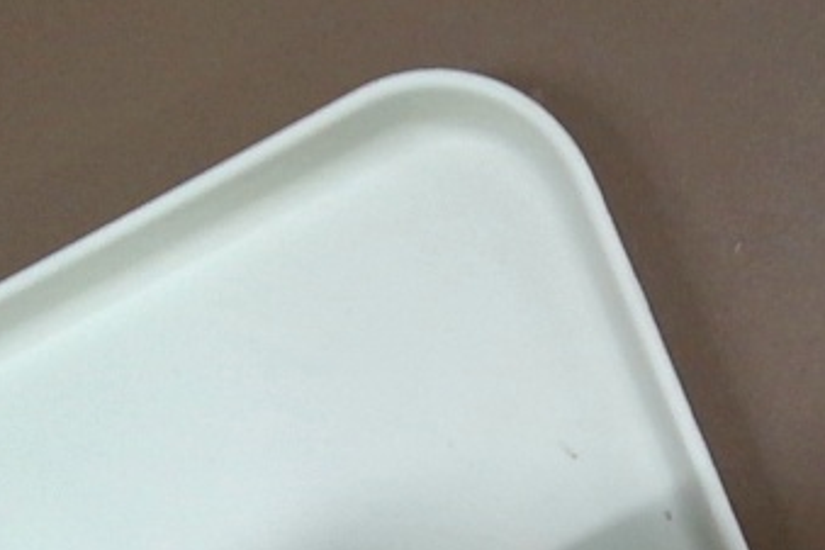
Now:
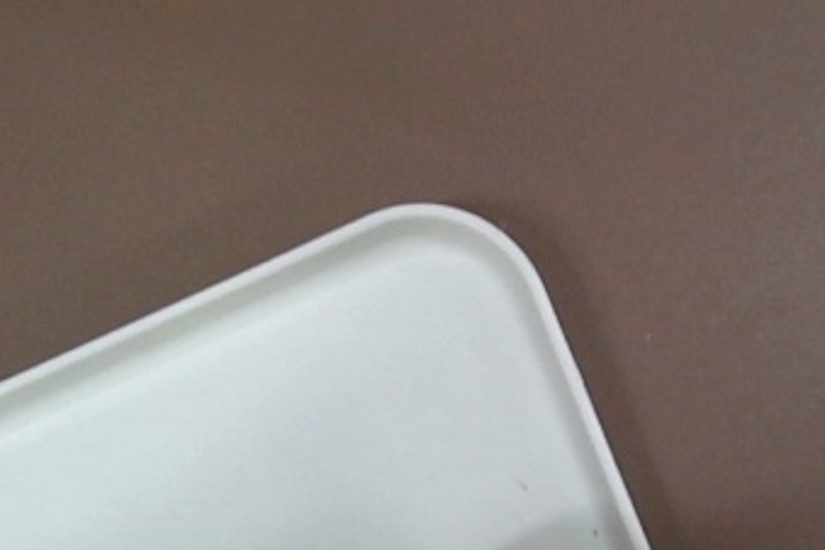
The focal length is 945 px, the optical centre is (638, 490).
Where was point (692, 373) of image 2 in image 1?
[801, 296]
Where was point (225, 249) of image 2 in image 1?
[189, 152]
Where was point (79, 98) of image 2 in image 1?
out of view
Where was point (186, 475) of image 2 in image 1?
[147, 445]
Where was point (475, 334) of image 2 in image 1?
[506, 250]
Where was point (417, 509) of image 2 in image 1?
[433, 486]
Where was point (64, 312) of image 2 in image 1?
[1, 241]
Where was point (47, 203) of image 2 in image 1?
out of view
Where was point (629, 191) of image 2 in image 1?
[712, 46]
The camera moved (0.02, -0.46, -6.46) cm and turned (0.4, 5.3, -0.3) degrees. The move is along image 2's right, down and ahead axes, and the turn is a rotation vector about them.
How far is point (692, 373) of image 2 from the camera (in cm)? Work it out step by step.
Match in image 1: (801, 296)
Lens distortion: small
Corrected for the turn = (801, 296) rotated by (-0.4, -5.3, 0.3) degrees = (713, 306)
Parallax in y = 306 - 373 = -67 px
Pixels from centre = 306 - 490 = -184 px
Depth = (focal length * move down - pixels from centre * move ahead) / parallax = (945 * (-0.46) - (-184) * (-6.46)) / (-67) = (-434.7 - 1188.64) / (-67) = -1623.34 / (-67) = 24.2 cm
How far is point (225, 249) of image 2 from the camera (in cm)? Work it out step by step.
Match in image 1: (189, 152)
Lens distortion: small
Corrected for the turn = (189, 152) rotated by (-0.4, -5.3, 0.3) degrees = (80, 140)
Parallax in x = 80 - 225 = -145 px
Pixels from centre = 80 - 638 = -558 px
Depth = (focal length * move right - pixels from centre * move ahead) / parallax = (945 * 0.02 - (-558) * (-6.46)) / (-145) = (18.9 - 3604.68) / (-145) = -3585.78 / (-145) = 24.7 cm
